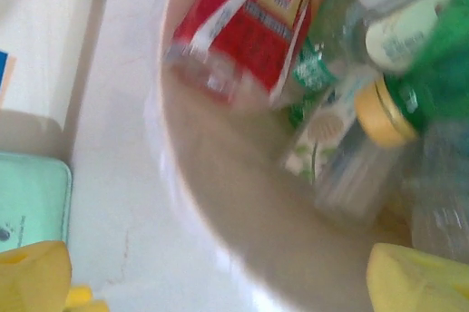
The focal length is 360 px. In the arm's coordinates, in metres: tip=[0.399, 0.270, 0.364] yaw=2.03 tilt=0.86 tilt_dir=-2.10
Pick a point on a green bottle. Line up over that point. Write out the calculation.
Green bottle: at (454, 80)
Where the gripper would land: (332, 236)
Gap right in the picture: about 0.061 m
Gap up in the picture: about 0.065 m
Picture right, in the arm's axes = (cos(yaw), sin(yaw)) = (cos(2.03), sin(2.03)) = (-0.443, 0.896)
Picture up, in the arm's axes = (-sin(yaw), cos(yaw)) = (-0.896, -0.443)
Move = gap right * picture right + gap up * picture up = 0.061 * (-0.443, 0.896) + 0.065 * (-0.896, -0.443) = (-0.085, 0.026) m
Goal = tip + move = (0.399, 0.270) + (-0.085, 0.026) = (0.314, 0.296) m
Length of the move = sqrt((-0.085)^2 + 0.026^2) = 0.089 m
Already lined up (within 0.02 m)? 0.089 >= 0.02, so no
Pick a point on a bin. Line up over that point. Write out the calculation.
Bin: at (299, 268)
Where the gripper would land: (332, 236)
Gap right in the picture: about -0.008 m
Gap up in the picture: about -0.013 m
Picture right, in the arm's axes = (cos(yaw), sin(yaw)) = (cos(2.03), sin(2.03)) = (-0.443, 0.896)
Picture up, in the arm's axes = (-sin(yaw), cos(yaw)) = (-0.896, -0.443)
Move = gap right * picture right + gap up * picture up = -0.008 * (-0.443, 0.896) + (-0.013) * (-0.896, -0.443) = (0.015, -0.001) m
Goal = tip + move = (0.399, 0.270) + (0.015, -0.001) = (0.414, 0.269) m
Length of the move = sqrt(0.015^2 + (-0.001)^2) = 0.015 m
Already lined up (within 0.02 m)? 0.015 < 0.02, so yes
